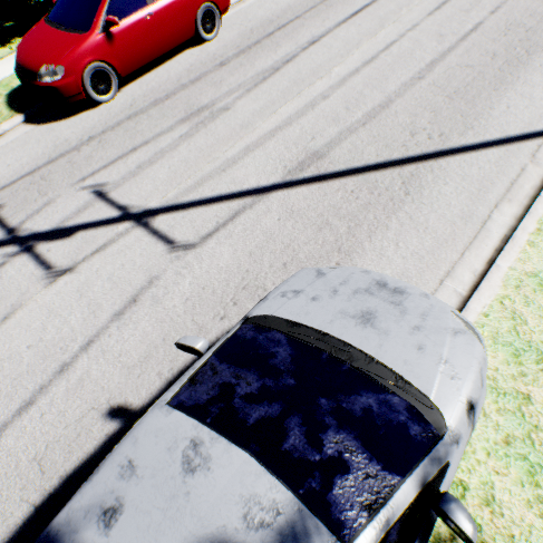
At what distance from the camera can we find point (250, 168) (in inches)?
230

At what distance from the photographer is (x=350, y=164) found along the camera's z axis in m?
5.59

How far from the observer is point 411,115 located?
615 centimetres

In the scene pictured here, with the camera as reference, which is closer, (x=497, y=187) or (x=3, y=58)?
(x=497, y=187)

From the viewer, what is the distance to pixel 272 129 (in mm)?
6403

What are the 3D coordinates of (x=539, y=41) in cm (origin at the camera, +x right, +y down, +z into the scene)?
(513, -436, 707)

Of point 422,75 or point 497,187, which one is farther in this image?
point 422,75

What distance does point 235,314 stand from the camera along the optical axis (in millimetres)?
4212

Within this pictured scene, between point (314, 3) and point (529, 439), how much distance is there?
34.5 feet

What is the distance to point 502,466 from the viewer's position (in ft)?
9.33

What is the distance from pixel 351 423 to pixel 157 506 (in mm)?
1130

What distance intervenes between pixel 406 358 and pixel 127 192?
5.05 m

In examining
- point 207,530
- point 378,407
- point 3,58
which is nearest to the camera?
point 207,530

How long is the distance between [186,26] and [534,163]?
748 centimetres

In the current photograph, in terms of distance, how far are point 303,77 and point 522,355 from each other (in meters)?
6.35

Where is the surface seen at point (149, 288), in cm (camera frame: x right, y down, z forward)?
(-156, 23, 462)

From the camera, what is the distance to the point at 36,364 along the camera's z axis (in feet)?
13.6

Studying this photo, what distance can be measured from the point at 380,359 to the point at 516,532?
1.78m

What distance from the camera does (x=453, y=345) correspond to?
2.59m

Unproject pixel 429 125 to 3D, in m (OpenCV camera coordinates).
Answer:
(2.58, -2.34, 5.93)

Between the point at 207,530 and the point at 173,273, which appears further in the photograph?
the point at 173,273

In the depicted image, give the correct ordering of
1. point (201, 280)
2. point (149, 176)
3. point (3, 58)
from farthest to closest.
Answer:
point (3, 58) → point (149, 176) → point (201, 280)

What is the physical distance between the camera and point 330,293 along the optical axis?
303 cm
